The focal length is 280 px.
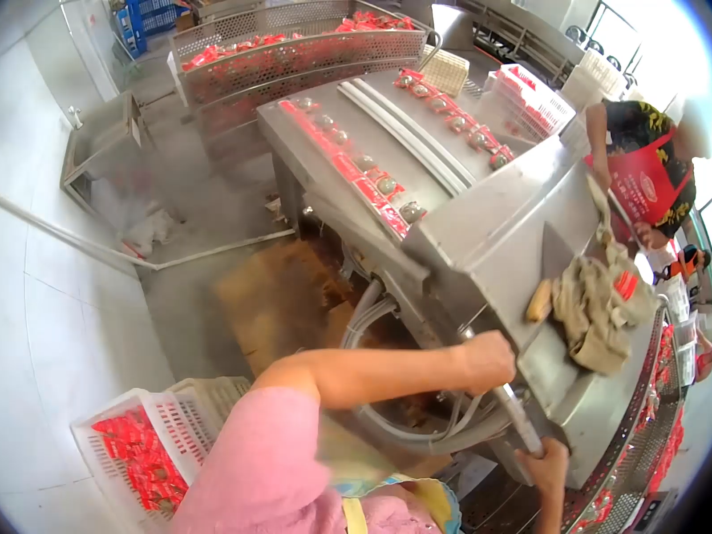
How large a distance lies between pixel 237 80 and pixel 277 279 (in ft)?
2.983

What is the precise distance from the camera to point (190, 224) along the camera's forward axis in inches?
52.74

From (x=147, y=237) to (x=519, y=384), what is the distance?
1.699m

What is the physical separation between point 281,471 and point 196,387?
2.223ft

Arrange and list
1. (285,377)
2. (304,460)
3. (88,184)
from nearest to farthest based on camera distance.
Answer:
(304,460)
(285,377)
(88,184)

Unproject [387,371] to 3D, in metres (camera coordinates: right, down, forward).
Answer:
(0.034, 0.111, 0.276)

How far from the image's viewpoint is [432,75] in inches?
82.59

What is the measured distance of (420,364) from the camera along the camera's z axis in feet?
0.943

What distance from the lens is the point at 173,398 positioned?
0.506 meters

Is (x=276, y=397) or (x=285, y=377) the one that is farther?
(x=285, y=377)

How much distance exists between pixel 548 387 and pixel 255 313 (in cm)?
116.9

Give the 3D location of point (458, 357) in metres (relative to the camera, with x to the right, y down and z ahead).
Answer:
(0.122, 0.107, 0.298)

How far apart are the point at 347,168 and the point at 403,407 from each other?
1.107m

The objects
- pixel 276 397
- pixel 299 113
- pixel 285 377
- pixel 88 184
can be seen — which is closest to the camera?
pixel 276 397

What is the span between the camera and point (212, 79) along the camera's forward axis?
2.184 ft

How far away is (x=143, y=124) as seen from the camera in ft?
3.443

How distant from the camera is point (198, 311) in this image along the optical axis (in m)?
1.042

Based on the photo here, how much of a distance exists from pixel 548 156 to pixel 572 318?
47.9cm

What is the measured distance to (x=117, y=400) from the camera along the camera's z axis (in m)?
0.396

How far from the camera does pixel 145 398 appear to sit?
405 mm

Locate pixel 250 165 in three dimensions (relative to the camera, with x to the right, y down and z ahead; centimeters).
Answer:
(-57.1, -55.6, 134.5)

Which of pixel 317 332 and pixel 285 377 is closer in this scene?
pixel 285 377
